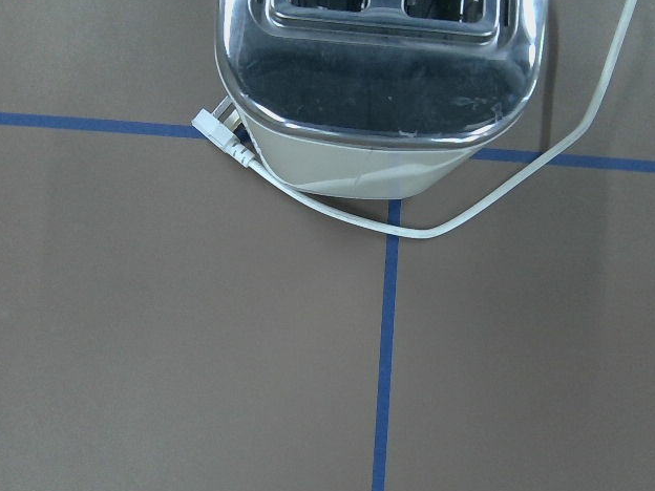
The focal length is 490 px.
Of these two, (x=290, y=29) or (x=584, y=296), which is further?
(x=584, y=296)

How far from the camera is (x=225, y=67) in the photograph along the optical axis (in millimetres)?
221

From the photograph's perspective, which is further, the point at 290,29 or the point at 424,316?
the point at 424,316

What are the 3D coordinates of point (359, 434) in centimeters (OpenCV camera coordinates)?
(2.6, 15.2, 39.0)

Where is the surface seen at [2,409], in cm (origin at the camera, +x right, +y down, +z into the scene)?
(-25.8, 13.0, 38.5)

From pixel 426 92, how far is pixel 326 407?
26.6cm

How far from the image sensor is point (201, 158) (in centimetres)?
40.0

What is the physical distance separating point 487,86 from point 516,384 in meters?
0.267

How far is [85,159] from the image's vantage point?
39.8cm

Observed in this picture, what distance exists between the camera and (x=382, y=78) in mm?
219

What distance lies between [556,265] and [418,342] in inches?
5.17

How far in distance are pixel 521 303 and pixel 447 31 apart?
0.252 meters

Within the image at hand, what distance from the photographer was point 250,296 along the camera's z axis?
39.4 cm

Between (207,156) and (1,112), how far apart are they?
17.2cm

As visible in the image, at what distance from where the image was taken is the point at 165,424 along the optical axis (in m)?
0.387

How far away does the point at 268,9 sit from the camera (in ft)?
0.723

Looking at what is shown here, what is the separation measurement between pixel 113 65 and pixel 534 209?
1.205 feet

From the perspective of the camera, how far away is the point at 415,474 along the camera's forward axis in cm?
38.9

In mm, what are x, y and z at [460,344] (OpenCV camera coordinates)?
(108, 81, 396)

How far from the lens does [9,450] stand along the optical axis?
0.383 m

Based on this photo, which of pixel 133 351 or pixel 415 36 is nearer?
pixel 415 36
